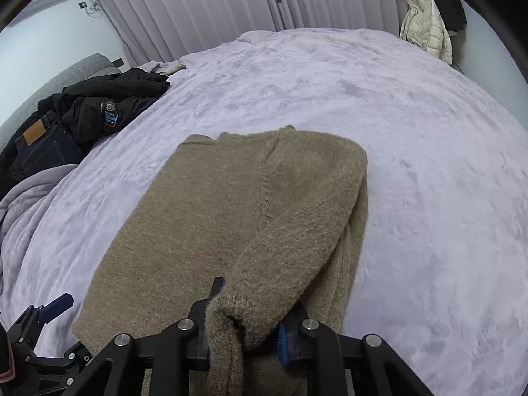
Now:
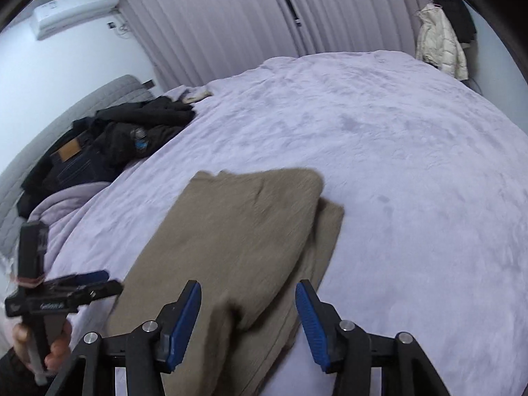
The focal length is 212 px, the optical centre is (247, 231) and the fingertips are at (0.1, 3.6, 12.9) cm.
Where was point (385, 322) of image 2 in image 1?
[435, 292]
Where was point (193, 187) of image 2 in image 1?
[185, 152]
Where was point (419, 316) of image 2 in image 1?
[462, 285]
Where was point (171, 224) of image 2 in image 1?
[158, 196]
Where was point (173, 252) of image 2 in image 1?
[162, 230]
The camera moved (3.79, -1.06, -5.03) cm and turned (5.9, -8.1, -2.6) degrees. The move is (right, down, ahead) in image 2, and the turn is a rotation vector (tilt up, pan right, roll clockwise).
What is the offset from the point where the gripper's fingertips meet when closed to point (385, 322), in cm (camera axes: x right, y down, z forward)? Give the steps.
Same point in image 1: (435, 292)
Lens distortion: too large to triangulate
Depth ≈ 12.6 cm
Right of the camera ≈ 10.6 cm
Down from the camera ≈ 6.9 cm
From the fingertips = (right, down, depth) - fingertips = (10.6, 6.9, 12.6) - (0.1, 3.6, 12.9) = (10.5, 3.3, -0.3) cm
Between the fingers? no
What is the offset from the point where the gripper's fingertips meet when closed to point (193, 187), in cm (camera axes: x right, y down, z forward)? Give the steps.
Same point in image 1: (185, 152)
Lens distortion: too large to triangulate
Depth ≈ 31.8 cm
Right of the camera ≈ -8.4 cm
Down from the camera ≈ -6.9 cm
From the fingertips = (right, down, depth) - fingertips = (-8.4, -6.9, 31.8) - (0.1, 3.6, 12.9) = (-8.5, -10.5, 18.9) cm
Between the fingers? no
